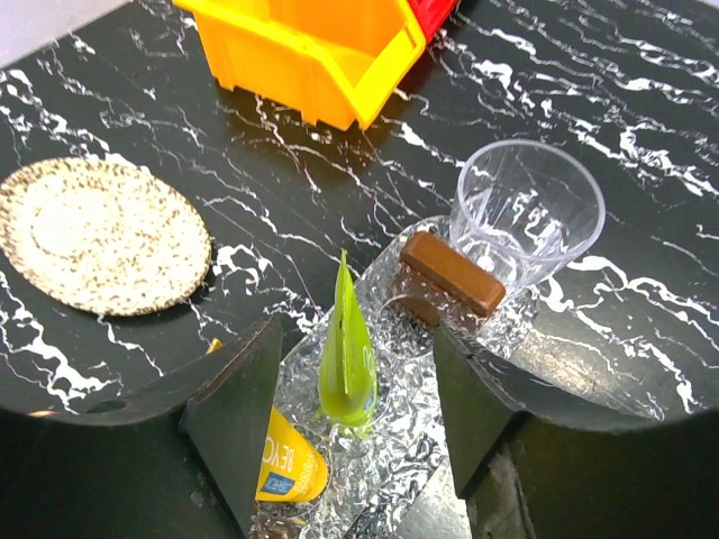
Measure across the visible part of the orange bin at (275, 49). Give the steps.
Actual size ≈ 18.0 cm
Opposite edges: (209, 65), (411, 65)
Size in pixels = 411 - 209 = 202 px
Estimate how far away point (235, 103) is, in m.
0.402
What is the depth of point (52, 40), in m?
0.433
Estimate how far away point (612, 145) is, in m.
0.390
